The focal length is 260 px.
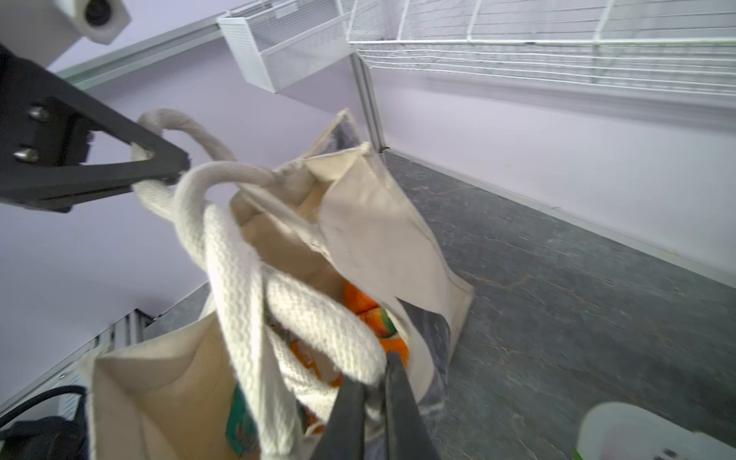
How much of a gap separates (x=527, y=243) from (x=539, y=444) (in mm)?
267

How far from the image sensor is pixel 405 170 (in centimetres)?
68.1

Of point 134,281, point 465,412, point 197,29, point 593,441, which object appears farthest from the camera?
point 134,281

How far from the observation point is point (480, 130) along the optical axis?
1.733 feet

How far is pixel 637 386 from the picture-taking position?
29.1 centimetres

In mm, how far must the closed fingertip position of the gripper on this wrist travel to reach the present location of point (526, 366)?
331

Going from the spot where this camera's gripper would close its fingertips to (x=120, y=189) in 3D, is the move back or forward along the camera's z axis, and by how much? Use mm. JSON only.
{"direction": "forward", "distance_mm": 58}

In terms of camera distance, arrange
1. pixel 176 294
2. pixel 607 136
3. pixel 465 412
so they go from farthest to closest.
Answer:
1. pixel 176 294
2. pixel 607 136
3. pixel 465 412

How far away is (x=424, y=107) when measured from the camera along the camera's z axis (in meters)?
0.607

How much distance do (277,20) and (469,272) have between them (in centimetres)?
57.1

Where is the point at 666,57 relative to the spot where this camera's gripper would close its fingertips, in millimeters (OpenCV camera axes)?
(221, -166, 98)

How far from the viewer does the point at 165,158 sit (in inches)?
6.24

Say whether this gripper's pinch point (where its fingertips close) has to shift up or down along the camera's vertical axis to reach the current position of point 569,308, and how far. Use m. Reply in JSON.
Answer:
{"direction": "down", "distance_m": 0.063}

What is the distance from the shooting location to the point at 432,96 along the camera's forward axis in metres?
0.573

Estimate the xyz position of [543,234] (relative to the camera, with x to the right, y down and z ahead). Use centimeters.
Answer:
(30.0, 2.0, 45.0)

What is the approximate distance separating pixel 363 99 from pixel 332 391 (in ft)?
2.373

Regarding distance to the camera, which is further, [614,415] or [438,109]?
[438,109]

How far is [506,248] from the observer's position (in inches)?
17.74

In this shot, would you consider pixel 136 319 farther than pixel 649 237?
Yes

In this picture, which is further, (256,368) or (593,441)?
(593,441)

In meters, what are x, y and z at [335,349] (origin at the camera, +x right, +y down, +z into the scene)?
(-0.011, 0.037, 0.080)

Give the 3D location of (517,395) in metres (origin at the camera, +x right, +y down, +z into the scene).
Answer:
(0.177, 0.197, 0.313)

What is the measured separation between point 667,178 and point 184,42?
2.507 feet

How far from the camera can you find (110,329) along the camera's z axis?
0.555 m

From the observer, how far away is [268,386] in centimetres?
8.6

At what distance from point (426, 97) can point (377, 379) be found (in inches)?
23.93

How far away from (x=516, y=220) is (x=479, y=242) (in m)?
0.085
